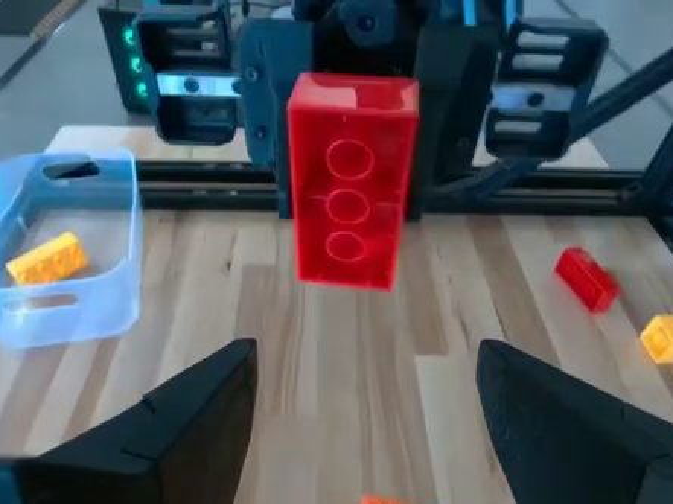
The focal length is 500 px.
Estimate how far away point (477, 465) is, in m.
0.376
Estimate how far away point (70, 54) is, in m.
2.880
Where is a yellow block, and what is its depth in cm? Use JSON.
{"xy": [47, 264], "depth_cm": 46.5}
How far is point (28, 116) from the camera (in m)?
2.379
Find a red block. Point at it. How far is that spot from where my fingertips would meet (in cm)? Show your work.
Where the fingertips would meet: pixel (376, 365), depth ≈ 11.0 cm
Red block: pixel (352, 113), depth ≈ 12.3 cm
Ahead = object depth − fingertip depth = 12.3 − 11.0 = 1.3 cm
Right of the fingertips ≈ -0.5 cm
Down from the fingertips ≈ -6.0 cm
Distance = √(ahead² + right² + down²) = √(1.3² + (-0.5)² + (-6.0)²) = 6.2 cm
